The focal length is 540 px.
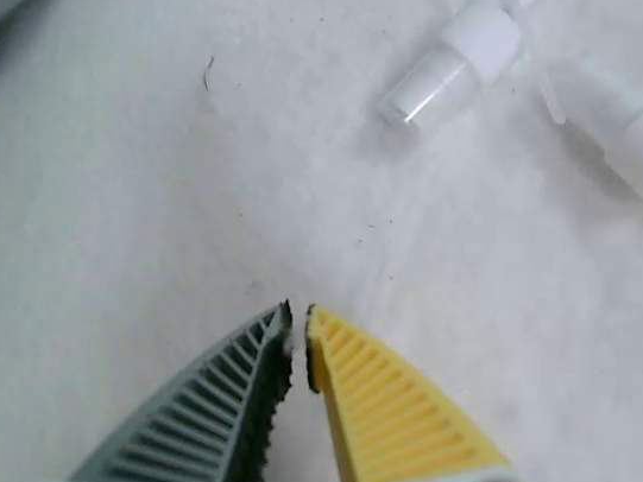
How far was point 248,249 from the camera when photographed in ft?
0.586

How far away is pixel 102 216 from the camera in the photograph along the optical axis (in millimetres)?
197

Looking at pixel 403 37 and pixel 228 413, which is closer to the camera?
pixel 228 413

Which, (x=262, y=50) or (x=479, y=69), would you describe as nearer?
(x=479, y=69)

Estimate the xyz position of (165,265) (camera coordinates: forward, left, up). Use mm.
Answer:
(185, 53, -8)

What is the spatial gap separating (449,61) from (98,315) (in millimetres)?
143

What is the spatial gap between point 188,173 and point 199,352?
6.3 centimetres

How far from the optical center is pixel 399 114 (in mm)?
167

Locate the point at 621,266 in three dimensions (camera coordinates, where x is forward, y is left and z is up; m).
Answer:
(0.149, -0.083, -0.007)

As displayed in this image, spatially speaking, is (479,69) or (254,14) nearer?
(479,69)

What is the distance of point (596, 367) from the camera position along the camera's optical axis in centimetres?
14.4

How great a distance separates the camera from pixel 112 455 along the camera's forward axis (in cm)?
8.6

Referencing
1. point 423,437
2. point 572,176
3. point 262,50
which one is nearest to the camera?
point 423,437

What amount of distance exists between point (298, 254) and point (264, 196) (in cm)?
2.5

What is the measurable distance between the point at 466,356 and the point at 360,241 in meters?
0.047

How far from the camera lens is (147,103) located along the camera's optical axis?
0.205m

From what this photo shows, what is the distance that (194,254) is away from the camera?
0.183 m

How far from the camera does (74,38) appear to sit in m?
0.223

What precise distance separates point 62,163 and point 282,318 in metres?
0.130

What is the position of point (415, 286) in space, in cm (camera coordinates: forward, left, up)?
(16.2, -2.8, -1.4)

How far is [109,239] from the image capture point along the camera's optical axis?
19.3 centimetres

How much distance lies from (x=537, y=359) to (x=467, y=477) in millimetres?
78

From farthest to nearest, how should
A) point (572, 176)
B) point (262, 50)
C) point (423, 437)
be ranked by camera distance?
point (262, 50), point (572, 176), point (423, 437)
